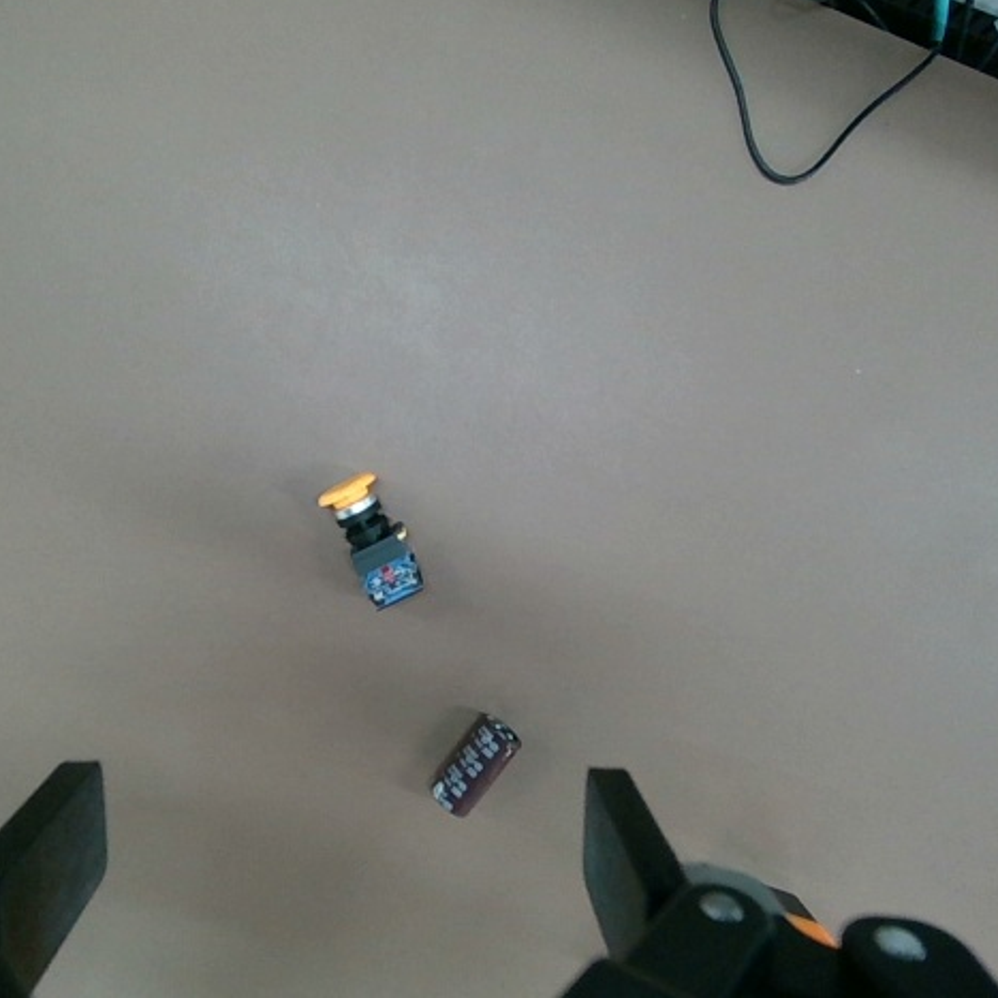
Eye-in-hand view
### Seen from the wrist camera, if a straight sideways move brings the gripper against the cylinder located at (477, 766), which side of the cylinder located at (477, 766), left or right, stays untouched?
right

### If your eyes travel down the frame, which of the cylinder located at (477, 766) or the button located at (370, 531) is the final one they meet?
the cylinder

